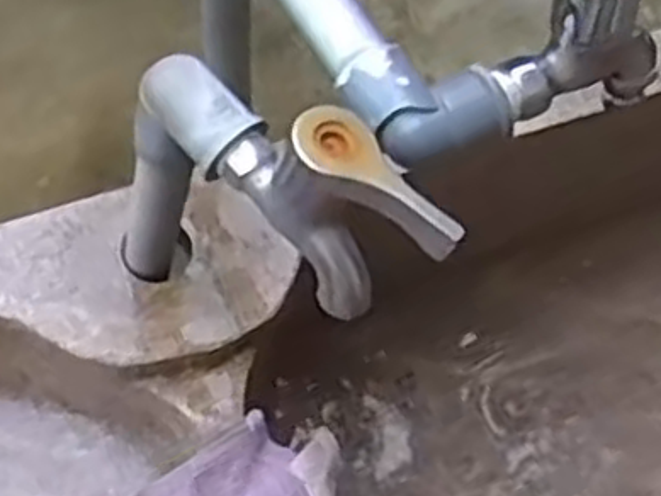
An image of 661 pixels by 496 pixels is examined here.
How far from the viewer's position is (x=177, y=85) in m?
0.394

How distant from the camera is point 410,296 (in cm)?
84.5

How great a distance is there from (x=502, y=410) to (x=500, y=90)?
42.1 cm

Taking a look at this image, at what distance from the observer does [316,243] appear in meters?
0.390

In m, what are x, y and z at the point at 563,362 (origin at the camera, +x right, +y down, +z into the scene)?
(0.165, 0.082, 0.798)

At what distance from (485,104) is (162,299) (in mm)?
226

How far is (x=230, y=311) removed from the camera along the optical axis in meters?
0.546

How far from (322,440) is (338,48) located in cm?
22.9

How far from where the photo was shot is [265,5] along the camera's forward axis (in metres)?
1.874

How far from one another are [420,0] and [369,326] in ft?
4.252

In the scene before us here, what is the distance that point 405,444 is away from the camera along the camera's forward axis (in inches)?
29.37

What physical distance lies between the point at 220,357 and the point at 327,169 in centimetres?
21.9

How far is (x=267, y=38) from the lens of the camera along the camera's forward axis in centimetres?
194.2

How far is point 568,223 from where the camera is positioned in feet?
2.864

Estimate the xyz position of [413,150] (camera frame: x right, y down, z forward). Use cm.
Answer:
(2.9, -3.5, 39.1)

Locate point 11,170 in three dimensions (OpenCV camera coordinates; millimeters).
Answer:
(-541, -132, 1752)

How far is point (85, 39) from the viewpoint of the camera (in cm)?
226.0
